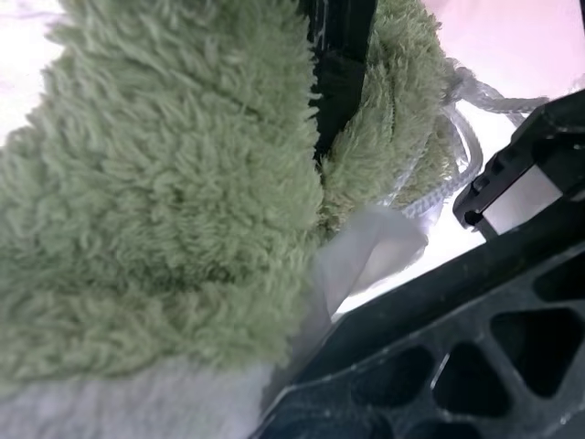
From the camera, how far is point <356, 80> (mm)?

67 millimeters

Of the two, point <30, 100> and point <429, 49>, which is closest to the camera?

Point <429, 49>

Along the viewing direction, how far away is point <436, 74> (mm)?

89 millimeters

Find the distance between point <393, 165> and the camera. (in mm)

86 millimeters

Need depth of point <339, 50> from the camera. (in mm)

63 millimeters

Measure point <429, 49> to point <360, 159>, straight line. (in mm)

38 millimeters

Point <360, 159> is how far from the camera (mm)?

78 millimeters

